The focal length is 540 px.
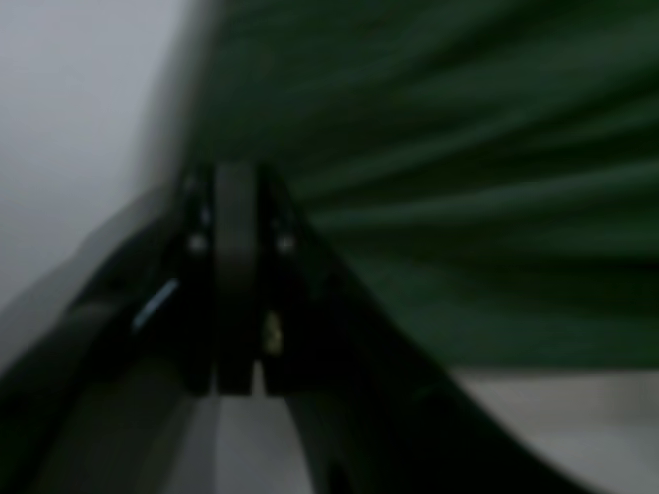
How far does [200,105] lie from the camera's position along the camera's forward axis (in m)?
0.12

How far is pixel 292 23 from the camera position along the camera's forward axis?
0.13 metres

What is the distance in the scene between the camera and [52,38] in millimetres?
118

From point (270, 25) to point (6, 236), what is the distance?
0.262 feet

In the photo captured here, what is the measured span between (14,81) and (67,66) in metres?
0.01

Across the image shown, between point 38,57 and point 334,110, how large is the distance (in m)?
0.07

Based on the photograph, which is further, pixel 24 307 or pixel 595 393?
pixel 595 393

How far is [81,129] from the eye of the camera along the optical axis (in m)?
0.12

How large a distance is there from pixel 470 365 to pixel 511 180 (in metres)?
0.05

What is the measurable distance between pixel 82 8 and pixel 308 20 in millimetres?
54

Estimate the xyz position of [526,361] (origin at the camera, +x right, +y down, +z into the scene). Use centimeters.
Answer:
(4.9, 2.9, 15.1)

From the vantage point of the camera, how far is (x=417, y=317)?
14.3 cm

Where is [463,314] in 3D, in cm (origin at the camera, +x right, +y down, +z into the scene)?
(3.3, 1.7, 14.7)

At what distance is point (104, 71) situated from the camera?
0.399ft

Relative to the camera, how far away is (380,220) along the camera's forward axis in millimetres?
138

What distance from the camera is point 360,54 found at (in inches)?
5.30

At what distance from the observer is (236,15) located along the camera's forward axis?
0.409ft

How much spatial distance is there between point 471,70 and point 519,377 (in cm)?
7.9

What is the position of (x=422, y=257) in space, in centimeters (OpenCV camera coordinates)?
(2.2, 0.2, 14.3)
